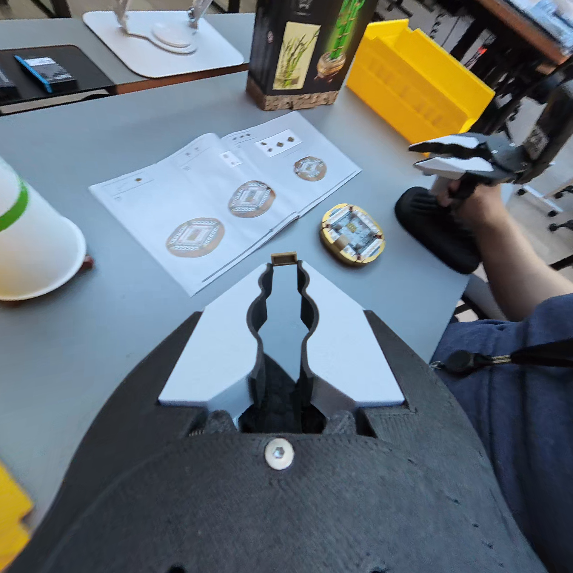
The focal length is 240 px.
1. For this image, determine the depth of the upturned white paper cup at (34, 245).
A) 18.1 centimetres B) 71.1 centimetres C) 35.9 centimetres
A
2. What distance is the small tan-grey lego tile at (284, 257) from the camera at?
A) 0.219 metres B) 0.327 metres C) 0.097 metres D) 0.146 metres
D
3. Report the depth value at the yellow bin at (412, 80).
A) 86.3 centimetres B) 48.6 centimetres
B
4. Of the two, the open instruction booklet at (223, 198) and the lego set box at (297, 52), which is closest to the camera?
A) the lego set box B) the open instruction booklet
B
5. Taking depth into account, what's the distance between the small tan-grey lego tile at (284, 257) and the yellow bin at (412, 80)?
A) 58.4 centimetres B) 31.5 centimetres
A
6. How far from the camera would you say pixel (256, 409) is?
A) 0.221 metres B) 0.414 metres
A
